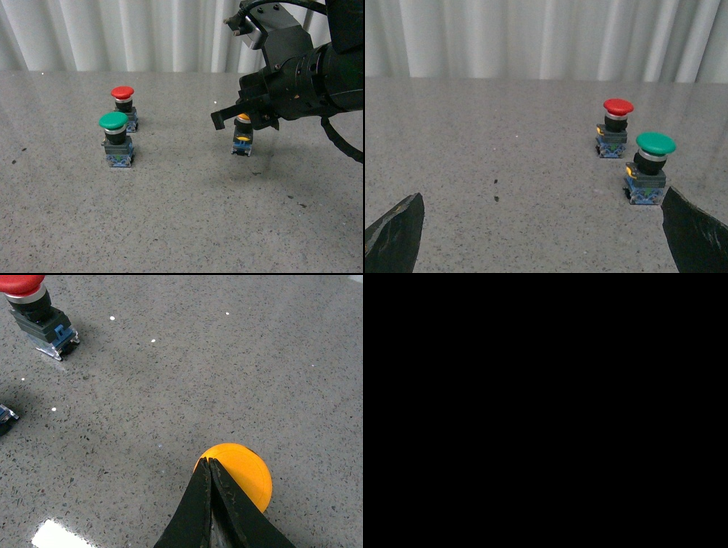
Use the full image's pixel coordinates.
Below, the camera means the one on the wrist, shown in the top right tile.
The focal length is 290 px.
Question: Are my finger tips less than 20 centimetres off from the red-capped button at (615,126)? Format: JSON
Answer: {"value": false}

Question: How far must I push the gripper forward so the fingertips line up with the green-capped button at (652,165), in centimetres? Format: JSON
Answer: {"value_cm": 16.4}

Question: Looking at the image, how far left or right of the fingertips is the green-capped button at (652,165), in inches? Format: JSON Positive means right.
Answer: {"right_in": 5.3}

